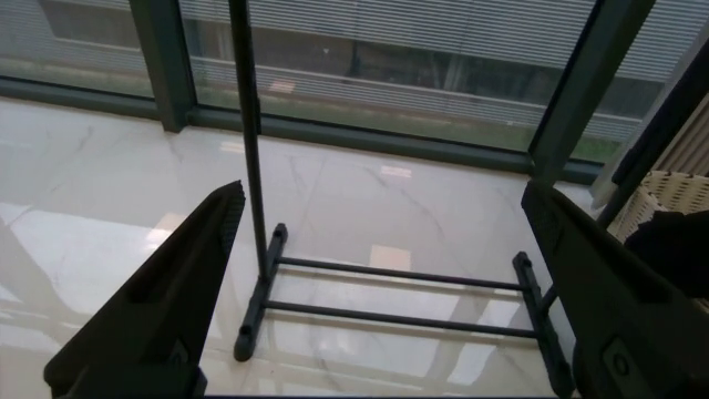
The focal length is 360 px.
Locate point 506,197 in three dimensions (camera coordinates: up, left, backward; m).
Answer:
(0.020, -0.570, -1.323)

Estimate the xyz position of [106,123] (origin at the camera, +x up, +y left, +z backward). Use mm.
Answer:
(314, 959, -1409)

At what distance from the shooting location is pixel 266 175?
4.200 ft

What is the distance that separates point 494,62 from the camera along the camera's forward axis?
1265mm

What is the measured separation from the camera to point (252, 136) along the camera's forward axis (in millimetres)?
603

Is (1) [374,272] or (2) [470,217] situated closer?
(1) [374,272]

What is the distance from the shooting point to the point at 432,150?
1.426 meters

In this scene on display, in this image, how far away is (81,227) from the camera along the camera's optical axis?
100.2 centimetres

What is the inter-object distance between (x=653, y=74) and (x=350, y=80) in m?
1.030

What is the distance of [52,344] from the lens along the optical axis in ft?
2.468

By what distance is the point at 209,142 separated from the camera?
4.572 ft

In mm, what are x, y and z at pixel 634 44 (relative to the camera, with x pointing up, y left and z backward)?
(513, -914, -1155)

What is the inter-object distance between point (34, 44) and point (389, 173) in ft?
4.819

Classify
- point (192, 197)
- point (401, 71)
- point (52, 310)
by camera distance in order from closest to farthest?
1. point (52, 310)
2. point (192, 197)
3. point (401, 71)

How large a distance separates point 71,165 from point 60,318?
0.623 meters

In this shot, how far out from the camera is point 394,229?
1.140m

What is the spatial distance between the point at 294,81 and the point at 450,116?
24.52 inches

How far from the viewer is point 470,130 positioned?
1.437 metres

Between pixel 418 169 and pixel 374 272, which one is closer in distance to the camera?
pixel 374 272

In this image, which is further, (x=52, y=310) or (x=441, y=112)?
(x=441, y=112)

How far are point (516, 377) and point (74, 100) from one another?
1813mm

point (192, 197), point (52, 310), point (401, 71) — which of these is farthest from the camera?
point (401, 71)

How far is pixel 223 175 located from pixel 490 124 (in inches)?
40.20
